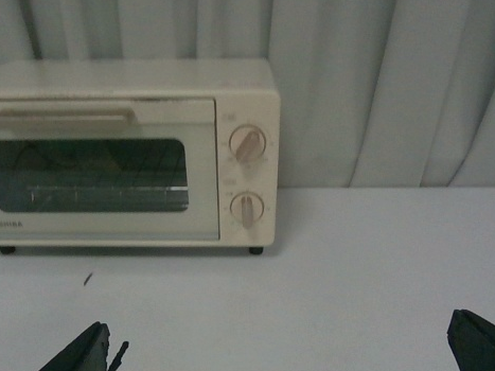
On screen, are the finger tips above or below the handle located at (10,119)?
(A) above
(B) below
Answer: (B)
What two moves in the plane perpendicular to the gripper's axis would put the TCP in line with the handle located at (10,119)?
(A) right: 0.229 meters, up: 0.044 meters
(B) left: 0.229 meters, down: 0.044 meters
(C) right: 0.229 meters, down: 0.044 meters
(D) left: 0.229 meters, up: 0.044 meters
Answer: (B)
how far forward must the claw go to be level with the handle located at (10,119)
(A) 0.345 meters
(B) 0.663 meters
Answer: (A)
